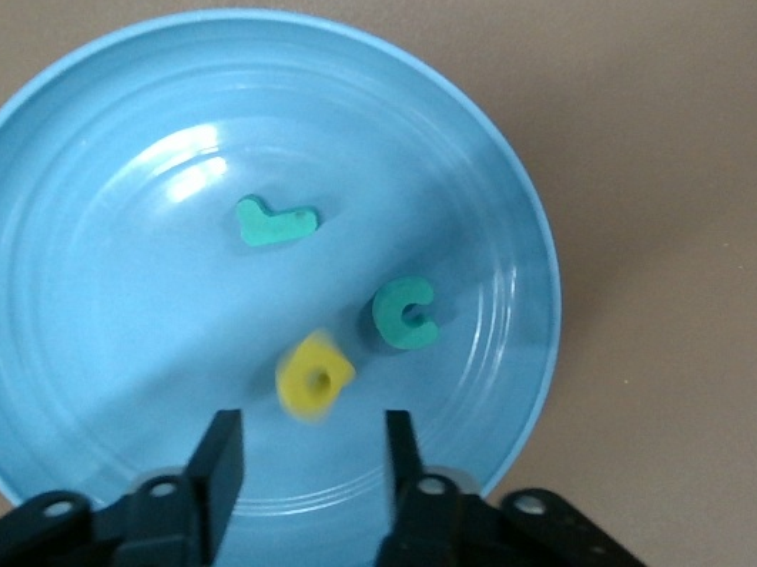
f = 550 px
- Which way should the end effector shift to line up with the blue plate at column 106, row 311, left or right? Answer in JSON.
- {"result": "left"}
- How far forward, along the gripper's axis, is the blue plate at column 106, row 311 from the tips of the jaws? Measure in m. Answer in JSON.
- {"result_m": 0.029}
